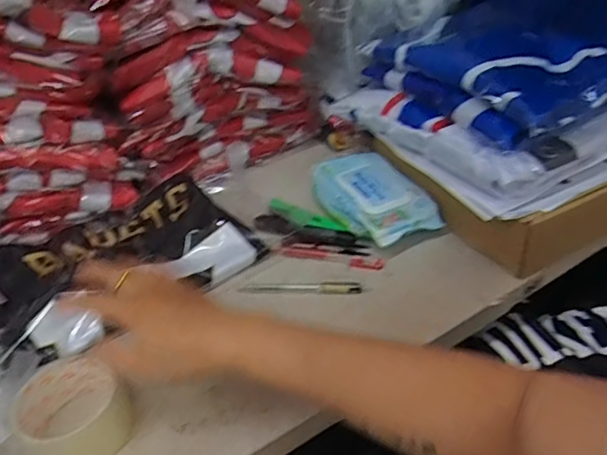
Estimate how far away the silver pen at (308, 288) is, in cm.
53.7
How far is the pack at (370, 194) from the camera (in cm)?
62.7
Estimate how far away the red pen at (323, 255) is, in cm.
58.3
